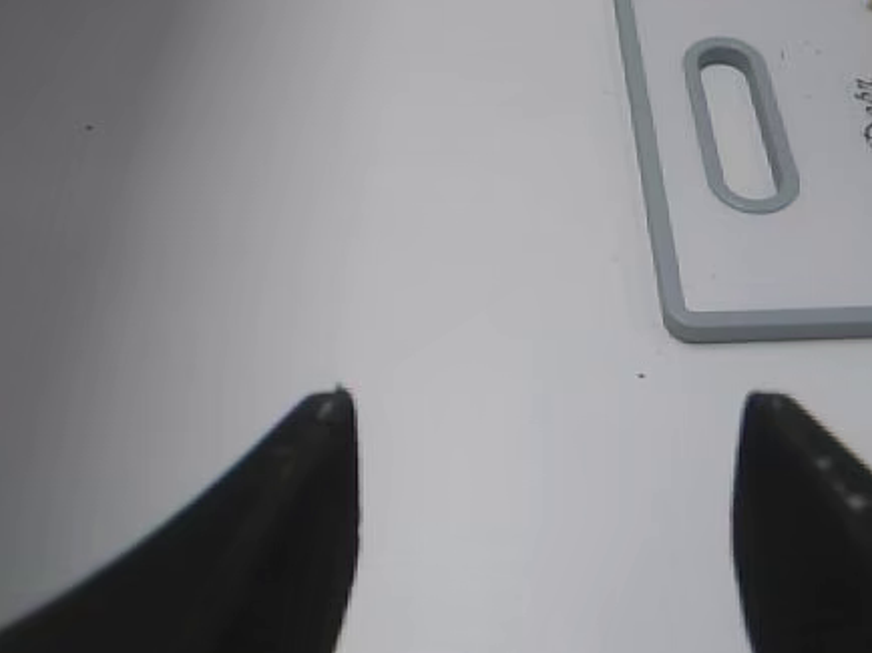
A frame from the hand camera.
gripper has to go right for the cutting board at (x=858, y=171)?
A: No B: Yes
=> B: Yes
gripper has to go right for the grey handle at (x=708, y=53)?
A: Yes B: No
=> A: Yes
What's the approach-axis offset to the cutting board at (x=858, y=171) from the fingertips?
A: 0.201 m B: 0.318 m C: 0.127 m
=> B: 0.318 m
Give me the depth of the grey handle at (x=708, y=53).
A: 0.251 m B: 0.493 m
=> B: 0.493 m
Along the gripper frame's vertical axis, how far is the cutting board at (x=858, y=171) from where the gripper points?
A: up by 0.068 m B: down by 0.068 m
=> B: down by 0.068 m
